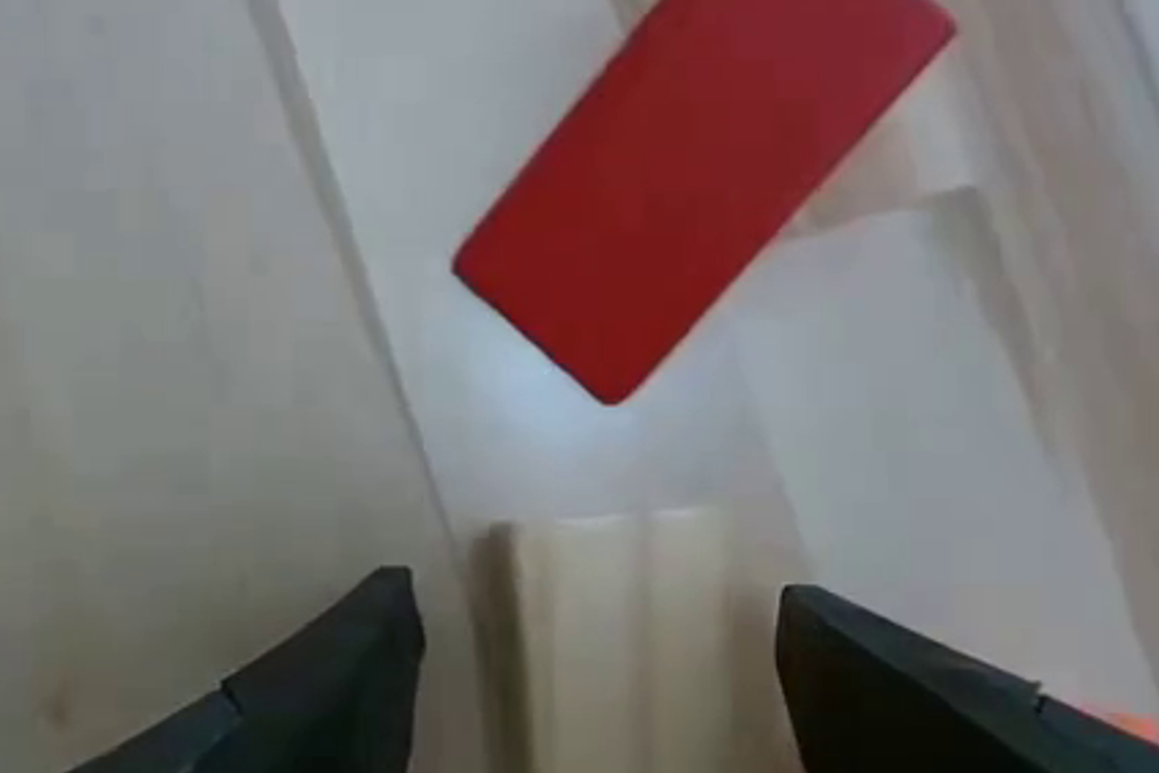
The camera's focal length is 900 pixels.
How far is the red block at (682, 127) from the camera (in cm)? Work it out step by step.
True span ~ 2.8 cm
Edge pixels: (610, 64), (786, 219)
Apparent span = sqrt((786 - 610)**2 + (219 - 64)**2) = 235 px
Depth = focal length * true span / apparent span = 900 * 2.8 / 235 = 10.7 cm
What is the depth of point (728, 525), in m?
0.112
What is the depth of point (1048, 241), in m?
0.122
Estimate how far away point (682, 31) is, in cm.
10.6
